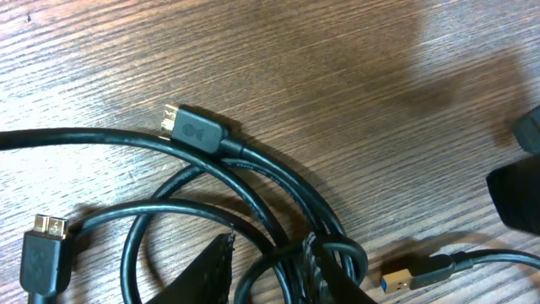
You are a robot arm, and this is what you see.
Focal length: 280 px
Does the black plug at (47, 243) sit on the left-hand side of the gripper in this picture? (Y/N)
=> Y.
